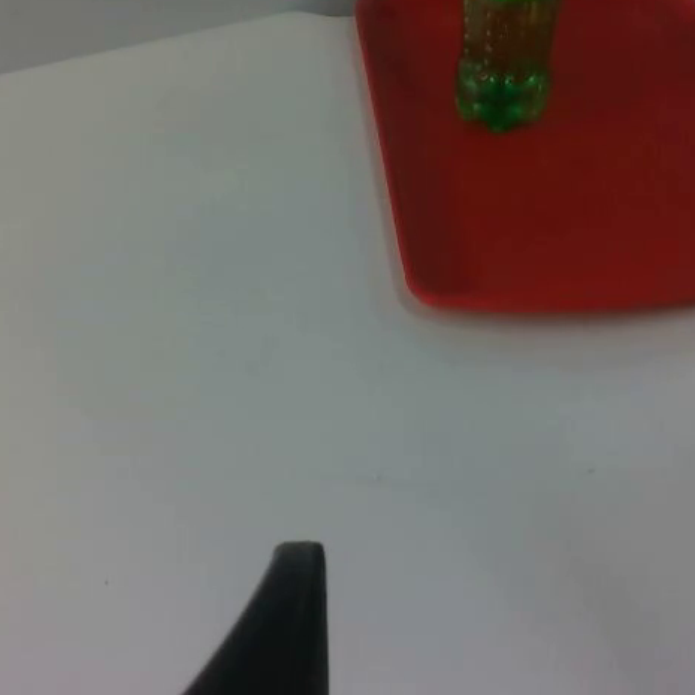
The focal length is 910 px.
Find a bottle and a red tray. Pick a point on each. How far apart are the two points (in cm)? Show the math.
Bottle: pixel (510, 11), depth ≈ 55.6 cm
Red tray: pixel (646, 195), depth ≈ 57.4 cm
Difference in the image plane ≈ 13.9 cm
Depth difference = 57.4 - 55.6 = 1.8 cm
Straight-line distance = √(difference in the image plane² + depth difference²) = √(13.9² + 1.8²) = 14.0 cm
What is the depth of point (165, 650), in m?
0.410
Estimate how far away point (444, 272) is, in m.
0.540
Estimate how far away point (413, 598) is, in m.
0.417
